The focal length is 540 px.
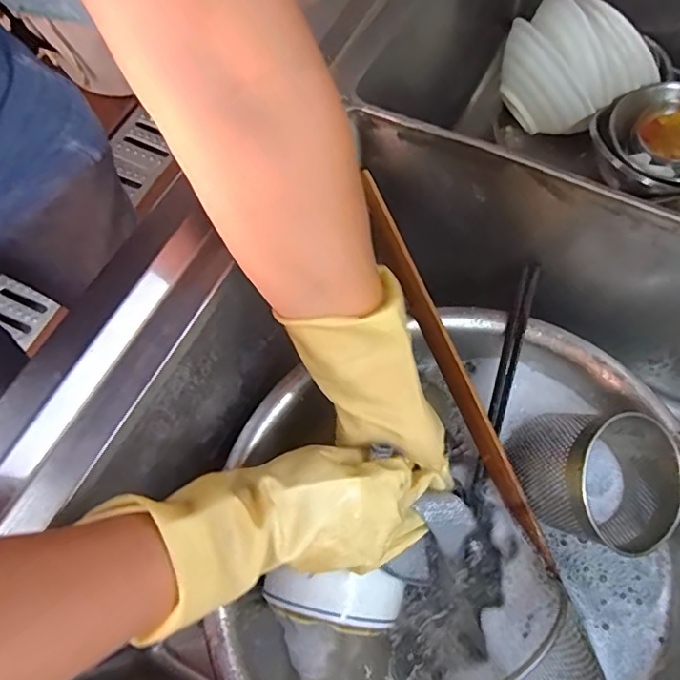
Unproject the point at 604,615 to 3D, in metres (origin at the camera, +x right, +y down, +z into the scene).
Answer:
(0.239, 0.249, 0.456)

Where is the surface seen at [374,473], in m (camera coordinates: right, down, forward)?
(0.028, 0.101, 0.400)

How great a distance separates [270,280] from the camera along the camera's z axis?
35.1cm

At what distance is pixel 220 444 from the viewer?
52.4 cm

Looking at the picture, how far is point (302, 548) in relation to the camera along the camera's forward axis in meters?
0.37

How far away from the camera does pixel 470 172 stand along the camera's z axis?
0.46m

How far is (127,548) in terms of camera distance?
304 mm

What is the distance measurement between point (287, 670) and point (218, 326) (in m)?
0.31

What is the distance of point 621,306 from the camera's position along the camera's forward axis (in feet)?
1.71

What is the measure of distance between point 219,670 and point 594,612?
326mm

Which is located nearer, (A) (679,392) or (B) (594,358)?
(B) (594,358)

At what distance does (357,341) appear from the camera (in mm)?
376

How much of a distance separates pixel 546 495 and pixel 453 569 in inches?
4.58

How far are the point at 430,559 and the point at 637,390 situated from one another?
0.825 feet

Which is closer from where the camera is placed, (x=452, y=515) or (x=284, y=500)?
(x=284, y=500)

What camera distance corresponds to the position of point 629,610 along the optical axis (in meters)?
0.45

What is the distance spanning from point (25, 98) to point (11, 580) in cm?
46.1

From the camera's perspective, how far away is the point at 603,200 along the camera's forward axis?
15.95 inches

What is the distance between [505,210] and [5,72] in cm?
47.6

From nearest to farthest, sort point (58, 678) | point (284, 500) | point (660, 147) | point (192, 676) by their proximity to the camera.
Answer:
point (58, 678), point (284, 500), point (192, 676), point (660, 147)

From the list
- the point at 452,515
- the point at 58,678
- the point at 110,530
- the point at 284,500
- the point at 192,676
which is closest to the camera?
the point at 58,678

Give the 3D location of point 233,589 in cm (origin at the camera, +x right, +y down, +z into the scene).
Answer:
(-6.6, 15.8, 34.2)
